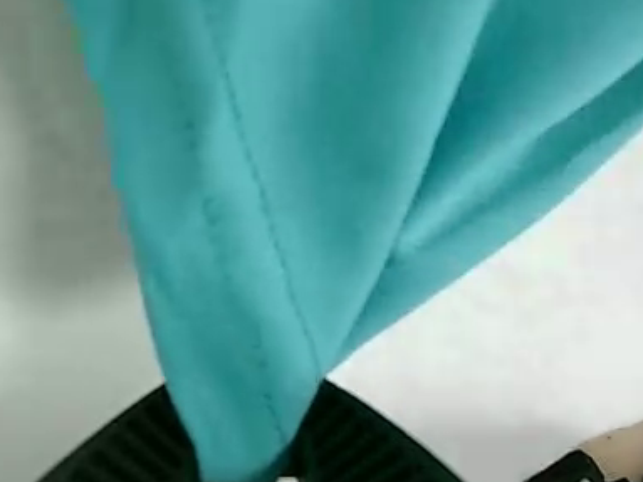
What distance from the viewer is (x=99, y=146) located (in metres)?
0.131

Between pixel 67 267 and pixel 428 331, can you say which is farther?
pixel 428 331

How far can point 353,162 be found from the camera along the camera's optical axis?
0.364 ft

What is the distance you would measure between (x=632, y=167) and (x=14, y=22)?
0.126m

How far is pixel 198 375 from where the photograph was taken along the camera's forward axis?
0.109 metres

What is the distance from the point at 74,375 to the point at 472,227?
0.087m

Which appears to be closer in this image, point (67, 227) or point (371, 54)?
point (371, 54)

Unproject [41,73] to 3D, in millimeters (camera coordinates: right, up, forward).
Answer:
(-45, 27, 122)

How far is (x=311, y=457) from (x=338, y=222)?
0.034 meters

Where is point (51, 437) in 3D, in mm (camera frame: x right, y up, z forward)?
(-60, -43, 165)

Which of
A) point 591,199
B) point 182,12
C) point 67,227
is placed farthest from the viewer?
point 591,199

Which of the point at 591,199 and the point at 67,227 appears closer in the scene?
the point at 67,227

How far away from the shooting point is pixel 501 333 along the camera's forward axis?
0.185 metres

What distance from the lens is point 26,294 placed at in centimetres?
14.3

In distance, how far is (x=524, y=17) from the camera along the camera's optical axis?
0.398 ft

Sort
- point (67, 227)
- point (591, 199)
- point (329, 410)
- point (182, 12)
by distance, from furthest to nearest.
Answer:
point (591, 199), point (67, 227), point (329, 410), point (182, 12)

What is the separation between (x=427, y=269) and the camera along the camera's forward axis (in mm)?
143

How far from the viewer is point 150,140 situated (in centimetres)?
10.4

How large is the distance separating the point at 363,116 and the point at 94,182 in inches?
2.10

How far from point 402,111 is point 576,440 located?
0.147m

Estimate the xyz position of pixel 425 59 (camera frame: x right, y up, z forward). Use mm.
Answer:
(14, 25, 107)

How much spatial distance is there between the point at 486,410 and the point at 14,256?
0.125 m

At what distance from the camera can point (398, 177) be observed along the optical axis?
0.370 feet
